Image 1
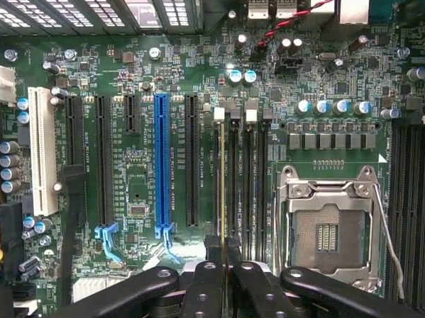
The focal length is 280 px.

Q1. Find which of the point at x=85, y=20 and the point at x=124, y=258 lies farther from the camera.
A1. The point at x=124, y=258

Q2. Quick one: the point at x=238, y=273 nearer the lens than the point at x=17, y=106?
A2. Yep

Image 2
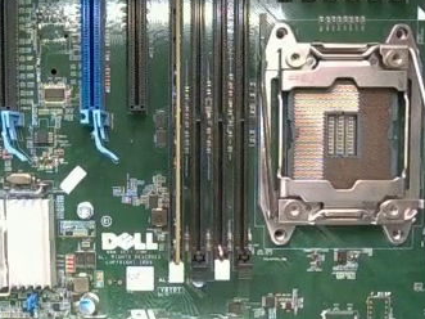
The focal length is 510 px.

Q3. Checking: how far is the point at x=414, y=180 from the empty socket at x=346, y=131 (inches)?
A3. 1.6 inches

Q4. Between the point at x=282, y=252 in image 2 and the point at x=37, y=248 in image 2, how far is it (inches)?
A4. 4.5 inches

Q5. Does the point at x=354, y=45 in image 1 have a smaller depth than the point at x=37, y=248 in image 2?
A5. Yep

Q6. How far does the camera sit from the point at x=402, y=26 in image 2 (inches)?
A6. 9.7 inches

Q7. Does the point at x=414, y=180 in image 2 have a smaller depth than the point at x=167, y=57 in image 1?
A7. Nope

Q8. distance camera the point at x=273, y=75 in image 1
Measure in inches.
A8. 7.6 inches

